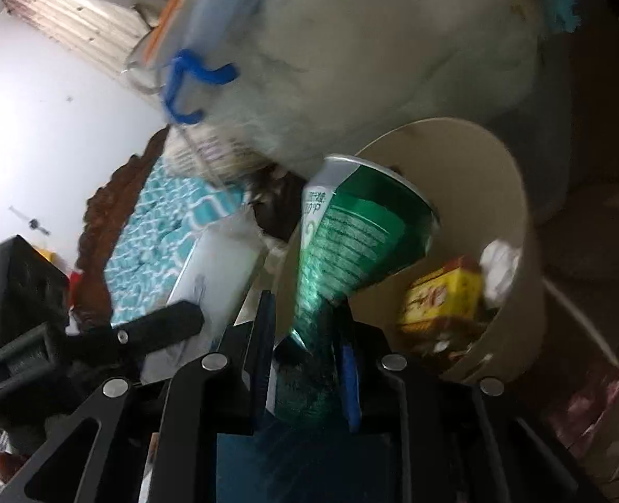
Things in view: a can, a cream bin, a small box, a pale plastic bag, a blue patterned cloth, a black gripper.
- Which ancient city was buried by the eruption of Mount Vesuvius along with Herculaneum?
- Pompeii was buried along with Herculaneum in AD 79.
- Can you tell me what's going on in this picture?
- A black gripper holds a crushed, twisted green can over a cream bin with some rubbish in it, in a cluttered room with a blue patterned cloth behind.
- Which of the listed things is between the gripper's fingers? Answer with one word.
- Can
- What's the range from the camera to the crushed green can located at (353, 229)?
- 9.9 cm
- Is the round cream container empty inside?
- No, there is a small yellow and red box and some other litter in it.
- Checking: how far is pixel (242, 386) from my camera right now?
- 7.5 cm
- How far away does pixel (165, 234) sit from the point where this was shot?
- 138.5 cm
